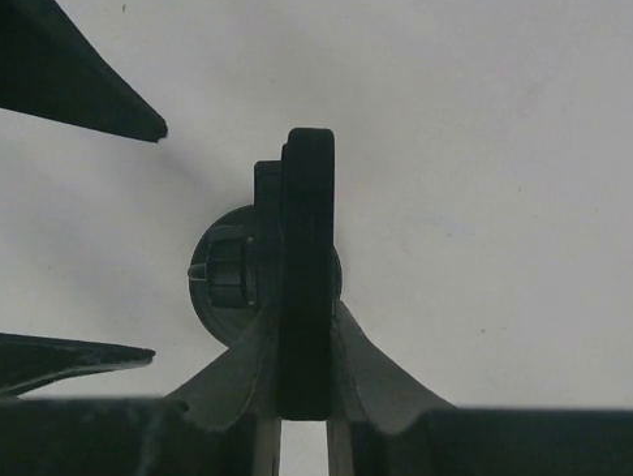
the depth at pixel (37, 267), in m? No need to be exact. Around 0.37 m.
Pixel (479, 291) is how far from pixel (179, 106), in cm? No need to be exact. Around 28 cm.
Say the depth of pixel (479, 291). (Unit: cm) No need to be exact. Around 39 cm.
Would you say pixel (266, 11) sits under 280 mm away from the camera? No.
